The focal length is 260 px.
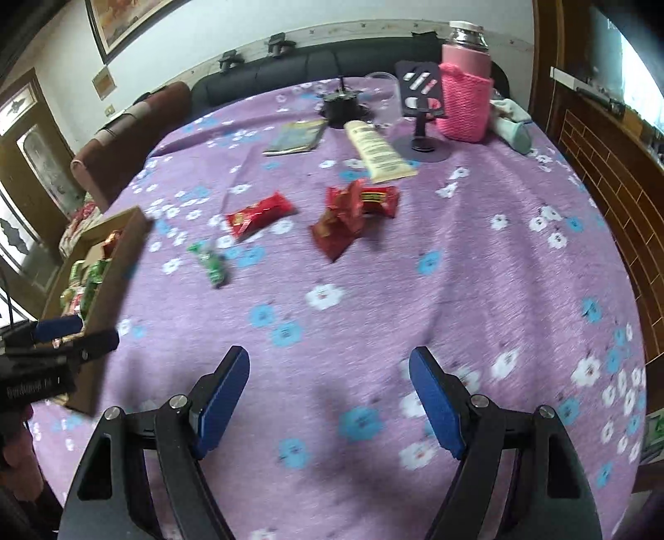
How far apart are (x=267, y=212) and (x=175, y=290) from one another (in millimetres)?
126

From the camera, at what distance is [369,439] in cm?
13.4

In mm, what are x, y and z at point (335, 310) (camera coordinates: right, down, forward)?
(5, 22, 188)

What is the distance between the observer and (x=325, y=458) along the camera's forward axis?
0.131m

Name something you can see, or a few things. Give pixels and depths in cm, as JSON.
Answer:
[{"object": "red packet", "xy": [259, 216], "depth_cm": 24.5}, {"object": "pink-sleeved bottle", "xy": [465, 96], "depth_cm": 23.0}, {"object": "green candy", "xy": [210, 262], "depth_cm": 22.5}]

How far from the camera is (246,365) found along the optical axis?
0.359ft

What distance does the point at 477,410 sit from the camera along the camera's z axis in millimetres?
65

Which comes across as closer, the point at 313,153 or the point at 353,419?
the point at 353,419

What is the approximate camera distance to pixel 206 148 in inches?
17.29

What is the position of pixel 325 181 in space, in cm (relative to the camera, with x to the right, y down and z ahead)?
(-0.3, -11.3, 27.5)

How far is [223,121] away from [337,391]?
55.6 cm

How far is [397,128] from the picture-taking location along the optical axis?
1.100 feet

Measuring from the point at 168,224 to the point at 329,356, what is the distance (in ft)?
0.943

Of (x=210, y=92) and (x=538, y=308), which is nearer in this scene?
(x=538, y=308)

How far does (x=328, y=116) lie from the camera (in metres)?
0.357

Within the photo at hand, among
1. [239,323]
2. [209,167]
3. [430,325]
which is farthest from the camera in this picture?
[209,167]

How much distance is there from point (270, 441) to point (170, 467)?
0.115 m

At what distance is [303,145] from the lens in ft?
1.096
